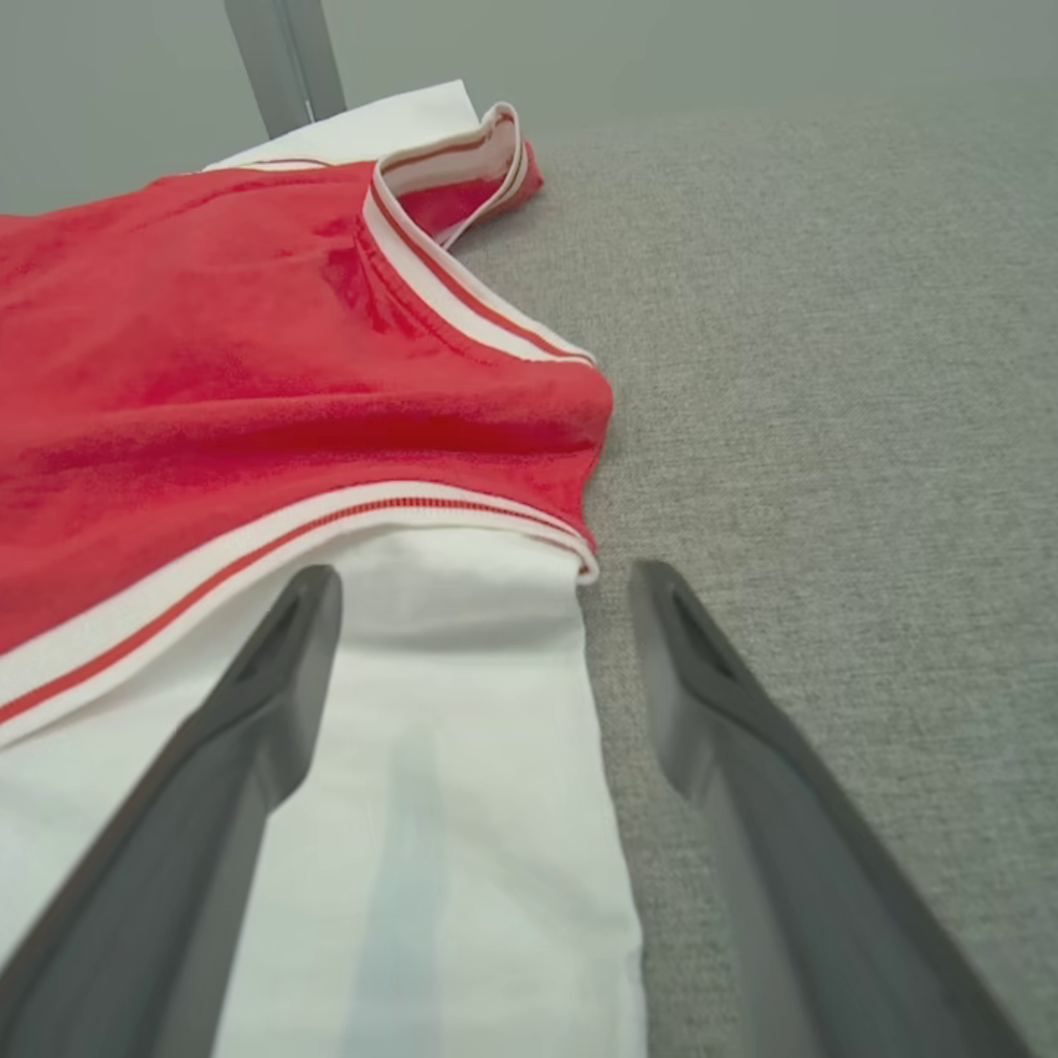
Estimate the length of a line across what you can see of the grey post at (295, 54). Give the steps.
Actual size: about 7.2 cm
Edge pixels: (245, 70), (331, 43)
Apparent size = sqrt((331 - 245)^2 + (70 - 43)^2) = 90 px
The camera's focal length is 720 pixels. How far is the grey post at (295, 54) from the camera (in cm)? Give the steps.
Depth = focal length * actual size / apparent size = 720 * 7.2 / 90 = 57.6 cm
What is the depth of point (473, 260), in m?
0.244
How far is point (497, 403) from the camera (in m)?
0.164
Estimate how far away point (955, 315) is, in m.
0.195
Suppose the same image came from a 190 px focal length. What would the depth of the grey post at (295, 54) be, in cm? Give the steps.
Depth = focal length * actual size / apparent size = 190 * 7.2 / 90 = 15.2 cm
